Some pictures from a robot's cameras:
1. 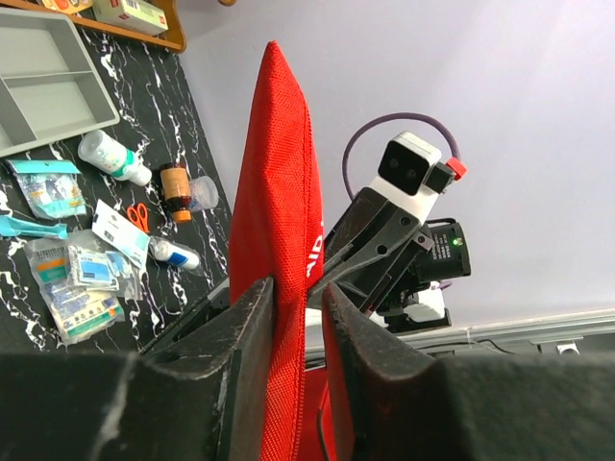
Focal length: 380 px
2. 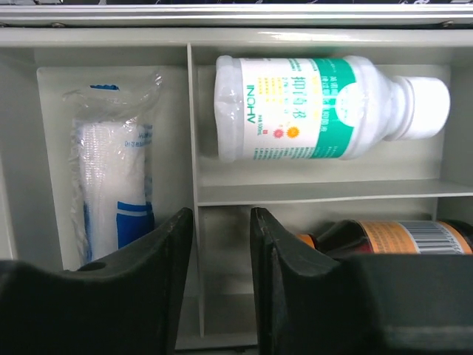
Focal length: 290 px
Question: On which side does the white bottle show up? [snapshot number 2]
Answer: right

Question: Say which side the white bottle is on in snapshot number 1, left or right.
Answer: left

